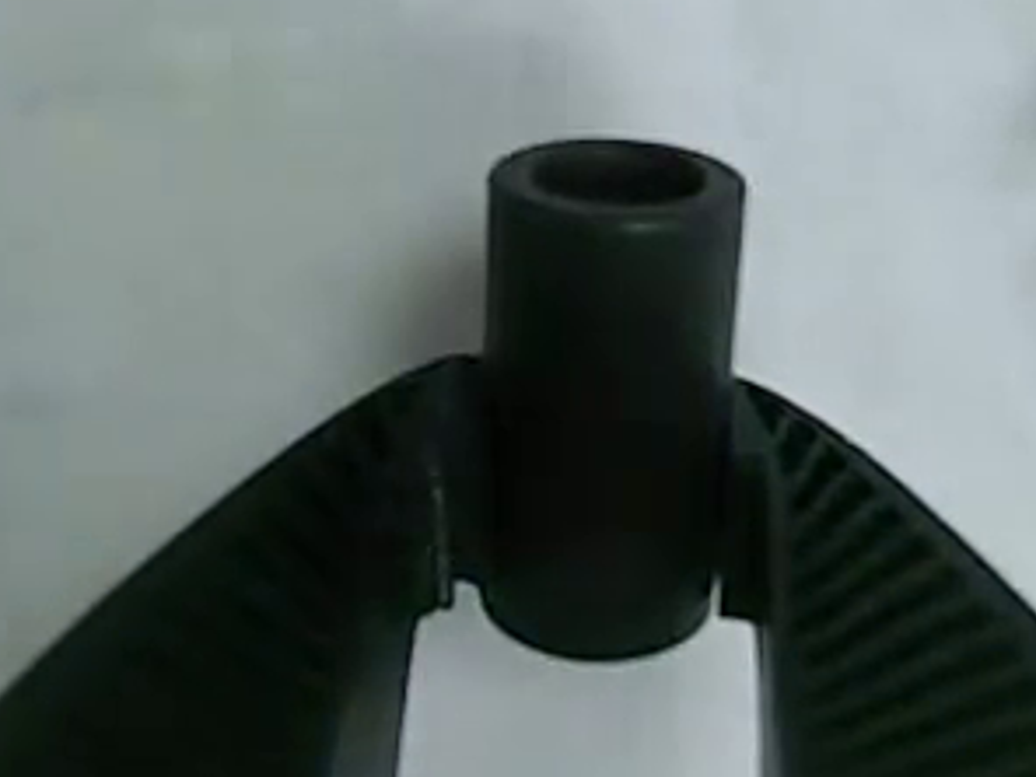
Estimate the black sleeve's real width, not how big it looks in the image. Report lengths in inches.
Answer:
0.8 inches
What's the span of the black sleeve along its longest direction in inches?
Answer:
1.6 inches
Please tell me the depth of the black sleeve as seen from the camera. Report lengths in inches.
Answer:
4.6 inches
